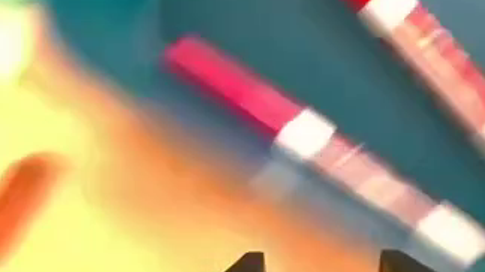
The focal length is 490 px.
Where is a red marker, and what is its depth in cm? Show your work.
Pixel: (400, 21)
Edge pixels: (400, 56), (438, 22)
Size in pixels = sqrt((438 - 400)^2 + (56 - 22)^2) = 51 px
Actual size ≈ 1.9 cm
Distance from the camera = focal length * actual size / size in pixels = 490 * 1.9 / 51 = 18.3 cm
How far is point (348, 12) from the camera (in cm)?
17.0
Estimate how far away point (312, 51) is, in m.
0.172
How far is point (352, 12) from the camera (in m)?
0.170
